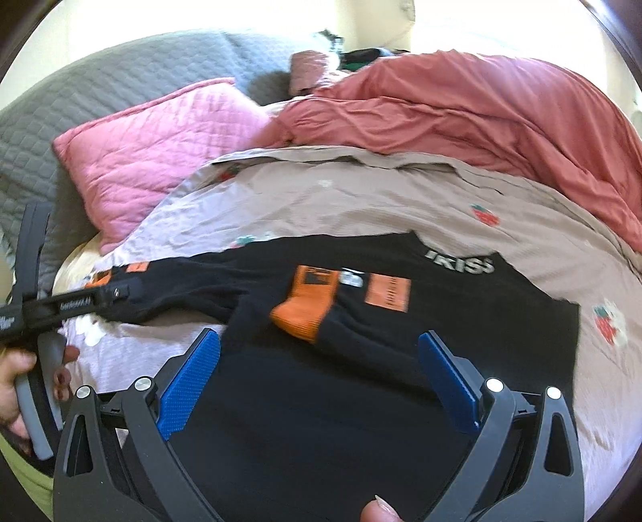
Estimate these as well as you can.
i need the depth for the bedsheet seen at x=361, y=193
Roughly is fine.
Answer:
430mm
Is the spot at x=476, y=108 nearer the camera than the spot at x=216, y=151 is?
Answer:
Yes
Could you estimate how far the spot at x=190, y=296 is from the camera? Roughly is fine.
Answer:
245mm
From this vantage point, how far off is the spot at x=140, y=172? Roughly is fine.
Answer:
464mm
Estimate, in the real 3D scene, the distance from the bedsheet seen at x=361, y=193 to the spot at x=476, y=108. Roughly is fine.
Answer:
368mm
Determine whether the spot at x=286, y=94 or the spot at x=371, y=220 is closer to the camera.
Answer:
The spot at x=371, y=220
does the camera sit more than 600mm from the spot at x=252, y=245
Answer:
No
